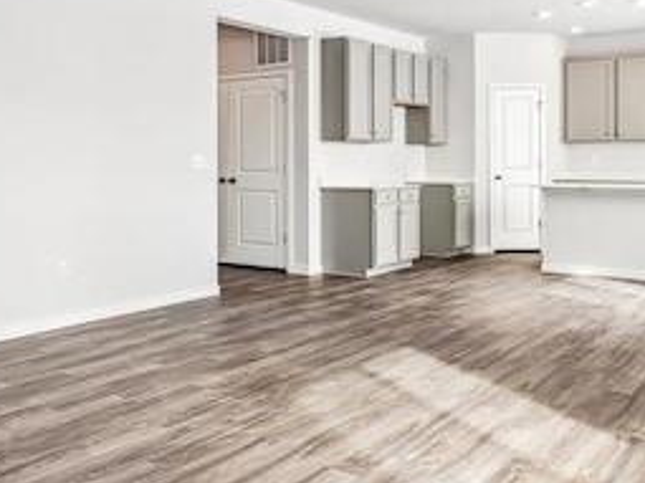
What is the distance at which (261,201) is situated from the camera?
27.8 ft

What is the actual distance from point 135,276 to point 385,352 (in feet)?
6.85

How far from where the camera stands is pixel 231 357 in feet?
15.5

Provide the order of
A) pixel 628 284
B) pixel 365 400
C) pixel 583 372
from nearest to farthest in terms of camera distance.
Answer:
pixel 365 400
pixel 583 372
pixel 628 284

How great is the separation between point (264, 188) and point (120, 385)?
15.0 ft

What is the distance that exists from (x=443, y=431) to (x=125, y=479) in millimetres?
1398

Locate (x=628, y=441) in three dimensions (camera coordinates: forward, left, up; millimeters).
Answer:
(3678, -1199, -796)

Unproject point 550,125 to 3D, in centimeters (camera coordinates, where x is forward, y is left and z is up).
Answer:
(1056, -269, 146)

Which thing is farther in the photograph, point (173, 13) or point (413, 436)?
point (173, 13)

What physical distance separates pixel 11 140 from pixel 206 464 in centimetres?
280

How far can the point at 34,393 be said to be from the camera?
12.7 feet

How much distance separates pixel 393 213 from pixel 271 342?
12.2 ft

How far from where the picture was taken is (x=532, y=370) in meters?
4.76

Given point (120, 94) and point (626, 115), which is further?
point (626, 115)

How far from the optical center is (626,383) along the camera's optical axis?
4598 millimetres

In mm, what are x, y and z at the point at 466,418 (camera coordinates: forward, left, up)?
(3829, -597, -765)

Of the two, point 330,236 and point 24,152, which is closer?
point 24,152

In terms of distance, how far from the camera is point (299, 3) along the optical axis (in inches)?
309

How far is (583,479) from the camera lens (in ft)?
10.6

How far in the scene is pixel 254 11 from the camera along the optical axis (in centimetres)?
723

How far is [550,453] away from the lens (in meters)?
3.46

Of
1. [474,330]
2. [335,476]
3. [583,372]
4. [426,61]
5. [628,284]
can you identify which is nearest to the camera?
[335,476]

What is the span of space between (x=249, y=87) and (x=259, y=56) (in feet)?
1.09
